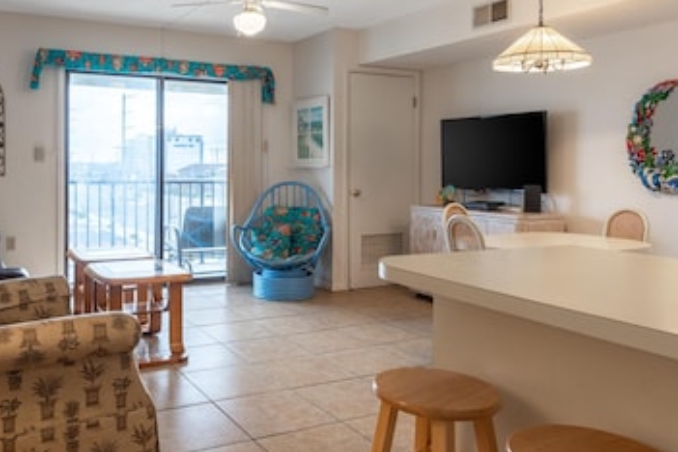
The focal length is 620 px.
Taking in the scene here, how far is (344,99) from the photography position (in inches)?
221

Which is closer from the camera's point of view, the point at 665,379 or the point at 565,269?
the point at 665,379

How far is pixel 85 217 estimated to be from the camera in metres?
5.38

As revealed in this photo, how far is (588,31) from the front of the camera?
4380 mm

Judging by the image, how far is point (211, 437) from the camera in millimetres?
2745

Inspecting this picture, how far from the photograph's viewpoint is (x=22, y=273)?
385cm

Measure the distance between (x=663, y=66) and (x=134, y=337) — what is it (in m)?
3.78

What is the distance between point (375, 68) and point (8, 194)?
3.44m

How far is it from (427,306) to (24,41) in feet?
13.2

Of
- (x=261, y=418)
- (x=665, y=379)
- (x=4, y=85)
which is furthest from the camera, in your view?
(x=4, y=85)

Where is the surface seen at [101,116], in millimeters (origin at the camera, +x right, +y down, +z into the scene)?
(-2169, -992, 5340)

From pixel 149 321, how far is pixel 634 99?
11.9 ft

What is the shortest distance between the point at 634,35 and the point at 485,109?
1355 millimetres

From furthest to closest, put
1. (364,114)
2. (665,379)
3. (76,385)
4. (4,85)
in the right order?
(364,114)
(4,85)
(76,385)
(665,379)

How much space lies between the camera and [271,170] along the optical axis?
6.17m

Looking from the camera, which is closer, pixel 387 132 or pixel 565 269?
pixel 565 269

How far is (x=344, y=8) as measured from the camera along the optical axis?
15.8 ft

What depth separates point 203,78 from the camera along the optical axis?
18.7ft

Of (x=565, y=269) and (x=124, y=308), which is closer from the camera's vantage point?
(x=565, y=269)

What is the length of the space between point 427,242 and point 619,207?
1544 millimetres

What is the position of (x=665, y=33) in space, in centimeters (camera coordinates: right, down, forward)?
(210, -126, 418)

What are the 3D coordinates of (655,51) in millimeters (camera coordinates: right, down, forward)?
(2065, -1167, 4241)

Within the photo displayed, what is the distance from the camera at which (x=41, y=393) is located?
201cm
